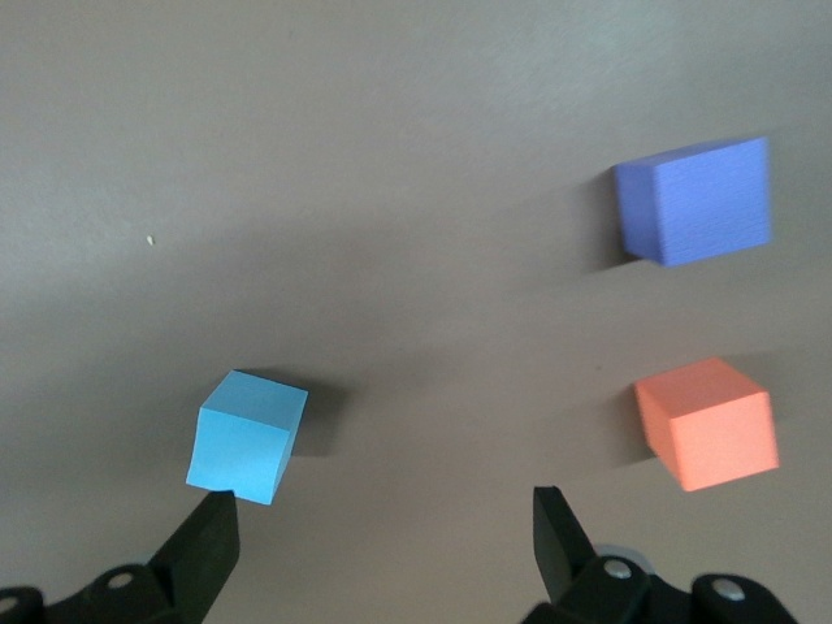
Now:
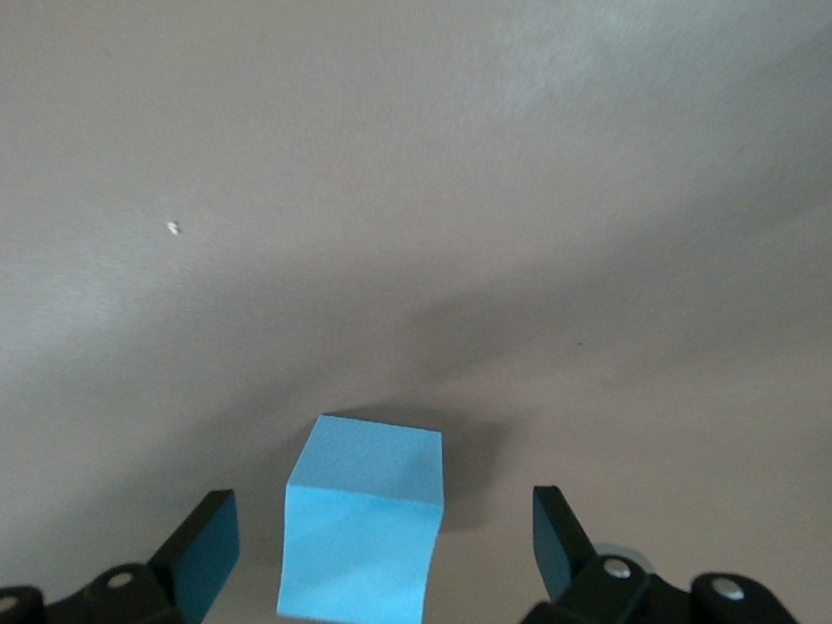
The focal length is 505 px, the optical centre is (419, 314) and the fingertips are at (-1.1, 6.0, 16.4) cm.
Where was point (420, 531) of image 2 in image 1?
[277, 445]
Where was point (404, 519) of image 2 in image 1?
[269, 437]
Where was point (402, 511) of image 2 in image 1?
[269, 432]
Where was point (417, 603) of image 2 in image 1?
[270, 487]
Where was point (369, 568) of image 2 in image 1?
[243, 463]
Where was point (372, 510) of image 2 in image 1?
[251, 429]
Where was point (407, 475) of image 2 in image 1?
[278, 412]
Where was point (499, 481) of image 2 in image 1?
[342, 427]
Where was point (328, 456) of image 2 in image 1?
[230, 395]
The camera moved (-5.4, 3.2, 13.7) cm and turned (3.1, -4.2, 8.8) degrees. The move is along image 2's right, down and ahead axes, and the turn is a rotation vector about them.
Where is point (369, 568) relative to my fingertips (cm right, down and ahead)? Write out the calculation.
Match in image 1: (243, 463)
Lens distortion: small
Without the rotation = (243, 463) rotated by (-3.1, 4.2, -8.8) degrees = (307, 512)
Shift in x = 307 − 369 = -62 px
Pixels from centre = 307 − 419 = -112 px
Depth = (focal length × move right − pixels from centre × move ahead) ÷ shift = (505 × (-5.4) − (-112) × 13.7) ÷ (-62) = (-2727 − (-1534.4)) ÷ (-62) = -1192.6 ÷ (-62) = 19.2 cm
Right of the camera = (x − centre x) × depth ÷ focal length = (369 − 419) × 19.2 ÷ 505 = -1.9 cm
Down from the camera = (y − centre y) × depth ÷ focal length = (568 − 314) × 19.2 ÷ 505 = 9.7 cm
From the fingertips = (right, down, depth) − fingertips = (-1.9, 9.7, 19.2) − (-1.1, 6.0, 16.4) = (-0.8, 3.7, 2.8) cm
Between the fingers? no
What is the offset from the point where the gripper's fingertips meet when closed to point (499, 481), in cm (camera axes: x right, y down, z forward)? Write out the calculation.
Match in image 1: (342, 427)
Lens distortion: small
Without the rotation = (342, 427) rotated by (-3.1, 4.2, -8.8) degrees = (399, 463)
Shift in x = 399 − 499 = -100 px
Pixels from centre = 399 − 419 = -20 px
Depth = (focal length × move right − pixels from centre × move ahead) ÷ shift = (505 × (-5.4) − (-20) × 13.7) ÷ (-100) = (-2727 − (-274)) ÷ (-100) = -2453 ÷ (-100) = 24.5 cm
Right of the camera = (x − centre x) × depth ÷ focal length = (499 − 419) × 24.5 ÷ 505 = 3.9 cm
Down from the camera = (y − centre y) × depth ÷ focal length = (481 − 314) × 24.5 ÷ 505 = 8.1 cm
From the fingertips = (right, down, depth) − fingertips = (3.9, 8.1, 24.5) − (-1.1, 6.0, 16.4) = (5.0, 2.1, 8.1) cm
Between the fingers? no
